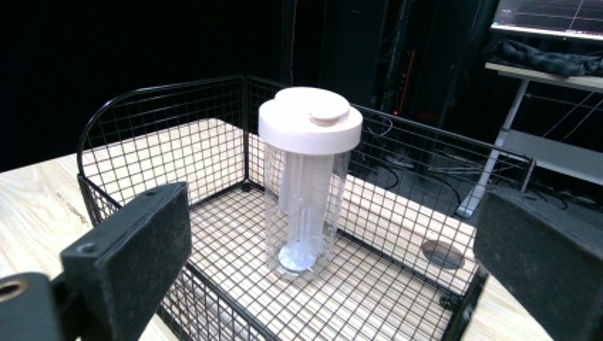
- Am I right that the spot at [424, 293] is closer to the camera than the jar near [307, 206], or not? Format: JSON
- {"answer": false}
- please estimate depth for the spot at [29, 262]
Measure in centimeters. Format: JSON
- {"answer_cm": 31.6}
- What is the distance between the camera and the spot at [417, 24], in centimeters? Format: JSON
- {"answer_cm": 158.6}
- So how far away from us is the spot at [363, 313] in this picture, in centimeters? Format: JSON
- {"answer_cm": 29.0}
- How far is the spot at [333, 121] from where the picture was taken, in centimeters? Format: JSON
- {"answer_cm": 22.5}
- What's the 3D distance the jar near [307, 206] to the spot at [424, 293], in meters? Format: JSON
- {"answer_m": 0.164}
